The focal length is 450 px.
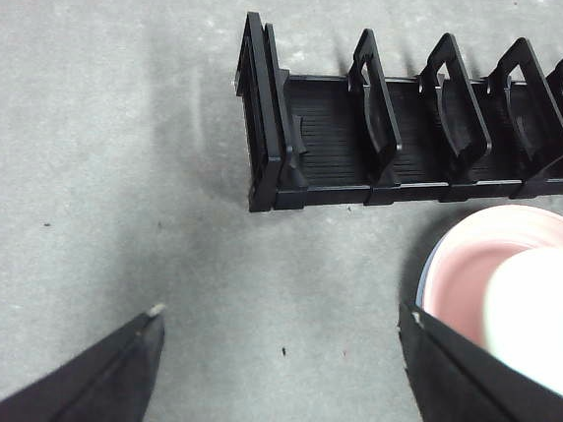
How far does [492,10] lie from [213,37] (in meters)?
0.31

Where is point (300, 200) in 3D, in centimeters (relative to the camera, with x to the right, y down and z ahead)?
(1.4, -0.8, 33.6)

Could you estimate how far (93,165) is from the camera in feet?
1.08

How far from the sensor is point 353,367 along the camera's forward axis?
1.007ft

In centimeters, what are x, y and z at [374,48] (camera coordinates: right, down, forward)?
(6.9, -12.1, 33.5)

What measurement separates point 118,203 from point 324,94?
19.2 cm

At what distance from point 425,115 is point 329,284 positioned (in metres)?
0.17

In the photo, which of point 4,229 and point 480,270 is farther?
point 480,270

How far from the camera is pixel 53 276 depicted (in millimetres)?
292

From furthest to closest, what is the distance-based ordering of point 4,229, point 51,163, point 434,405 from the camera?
point 51,163, point 4,229, point 434,405

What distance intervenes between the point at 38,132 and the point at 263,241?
0.18 meters

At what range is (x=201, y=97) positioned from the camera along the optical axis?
37.0 cm

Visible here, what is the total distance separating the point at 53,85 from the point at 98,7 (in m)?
0.09

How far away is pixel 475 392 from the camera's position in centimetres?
8.1

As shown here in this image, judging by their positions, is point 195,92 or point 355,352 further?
point 195,92

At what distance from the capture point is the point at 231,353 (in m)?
0.29

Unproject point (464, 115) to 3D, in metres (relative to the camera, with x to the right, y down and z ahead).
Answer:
(0.135, -0.071, 0.331)

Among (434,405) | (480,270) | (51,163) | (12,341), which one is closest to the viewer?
(434,405)

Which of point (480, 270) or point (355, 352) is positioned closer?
point (355, 352)

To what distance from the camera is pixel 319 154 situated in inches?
14.32

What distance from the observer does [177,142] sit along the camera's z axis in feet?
1.15

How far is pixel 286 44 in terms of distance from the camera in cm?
41.2

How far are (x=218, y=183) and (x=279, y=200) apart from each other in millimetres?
50
